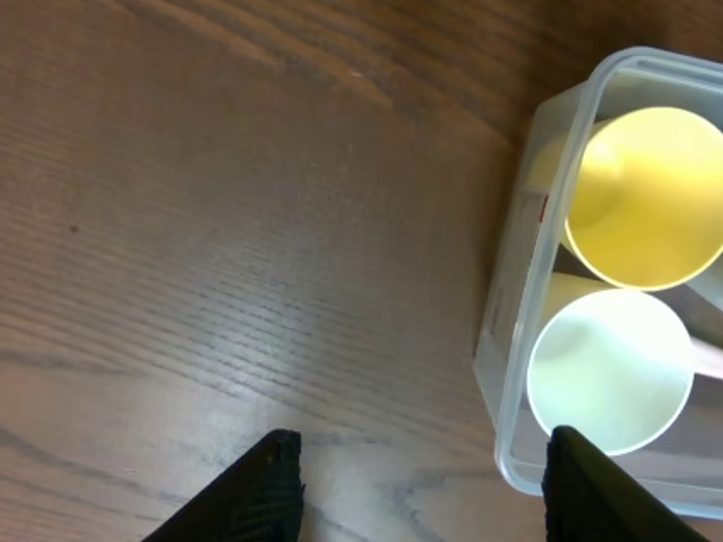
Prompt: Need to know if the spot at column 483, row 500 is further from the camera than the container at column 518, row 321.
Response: Yes

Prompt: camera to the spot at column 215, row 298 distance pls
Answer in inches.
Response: That's 12.2 in.

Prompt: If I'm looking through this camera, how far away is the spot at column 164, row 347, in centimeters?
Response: About 31.4 cm.

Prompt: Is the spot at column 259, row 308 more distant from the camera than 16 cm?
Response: Yes

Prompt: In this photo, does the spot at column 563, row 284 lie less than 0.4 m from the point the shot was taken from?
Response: Yes

